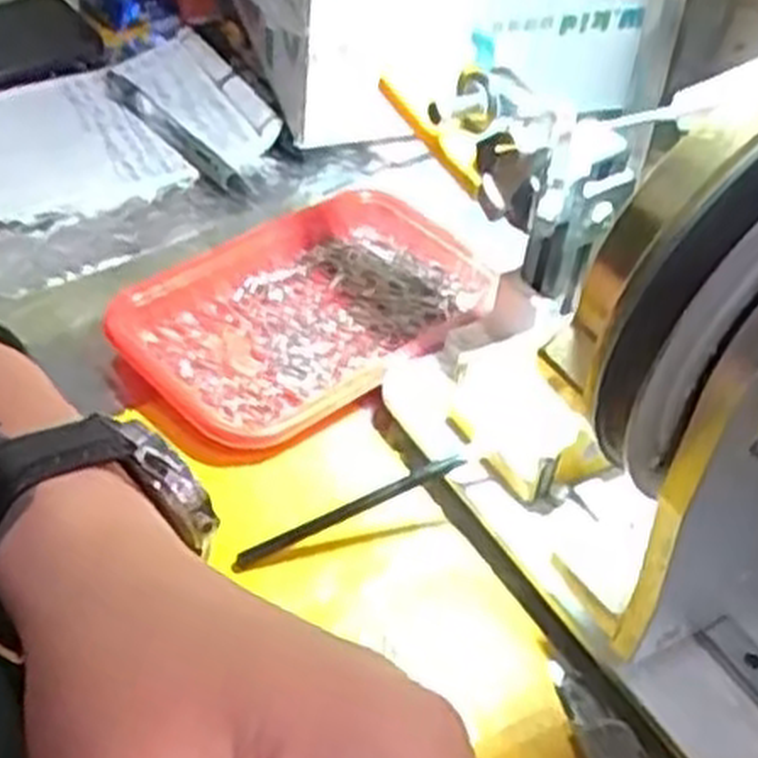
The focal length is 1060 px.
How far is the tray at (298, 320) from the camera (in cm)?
47.7
